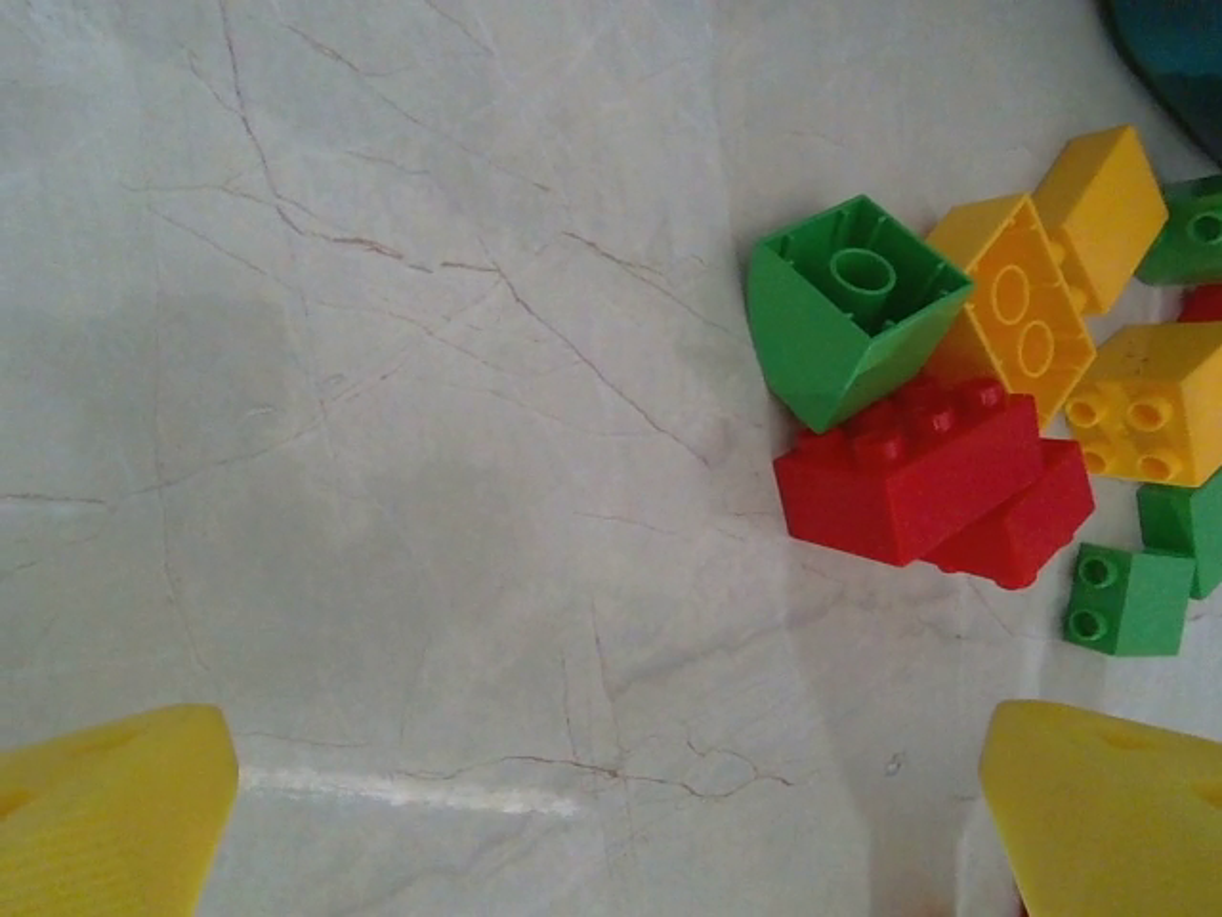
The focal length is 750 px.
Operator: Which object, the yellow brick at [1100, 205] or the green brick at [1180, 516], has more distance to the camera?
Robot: The green brick.
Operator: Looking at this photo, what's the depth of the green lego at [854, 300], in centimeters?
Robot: 14.5 cm.
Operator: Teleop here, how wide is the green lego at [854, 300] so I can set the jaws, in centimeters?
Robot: 4.1 cm.
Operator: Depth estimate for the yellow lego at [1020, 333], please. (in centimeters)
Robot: 16.9 cm.
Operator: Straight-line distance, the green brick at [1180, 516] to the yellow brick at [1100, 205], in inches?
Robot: 4.3 in.
